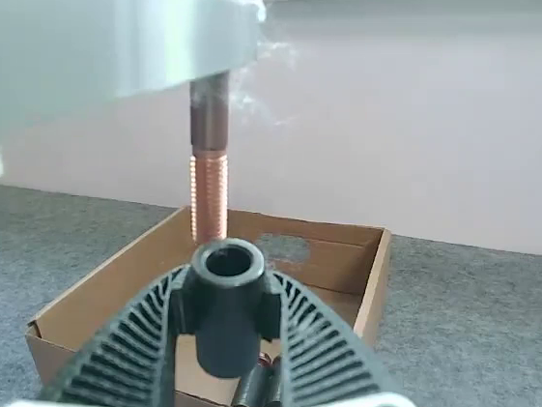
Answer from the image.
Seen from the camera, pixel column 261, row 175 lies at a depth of 50.1 centimeters.
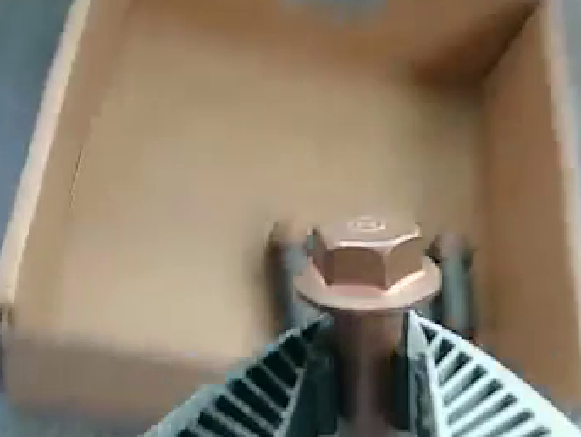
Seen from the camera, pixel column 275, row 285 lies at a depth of 29.2 centimeters.
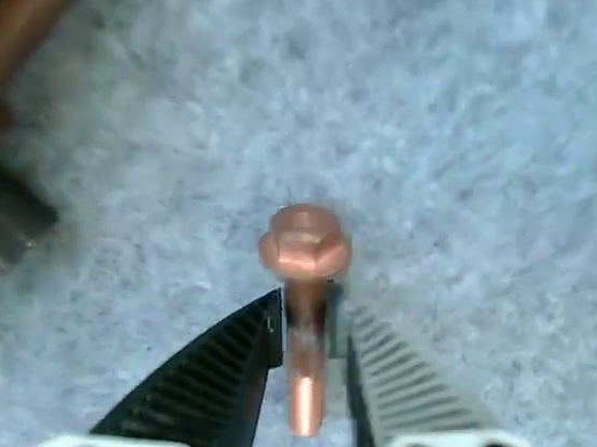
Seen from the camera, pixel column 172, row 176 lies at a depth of 11.4 centimeters.
